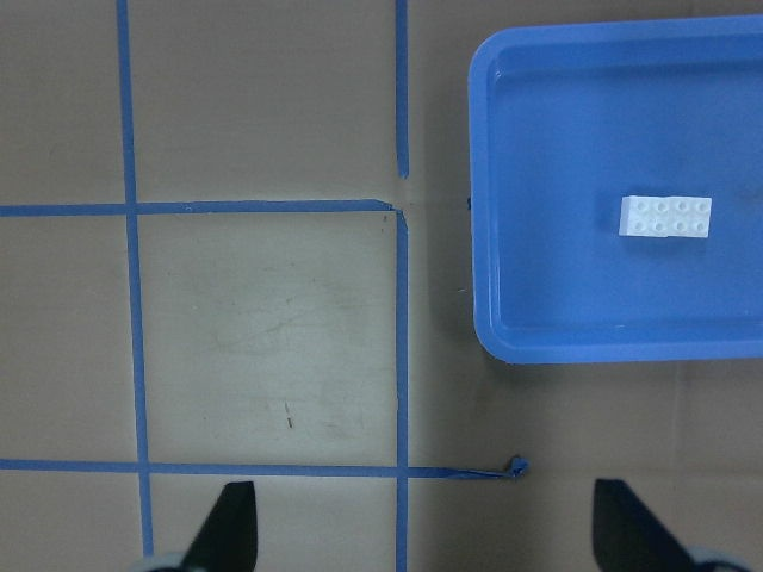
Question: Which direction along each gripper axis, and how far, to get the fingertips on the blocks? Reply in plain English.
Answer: The TCP reaches the blocks after a tool-frame translation of 0.213 m right, 0.084 m up and 0.298 m forward.

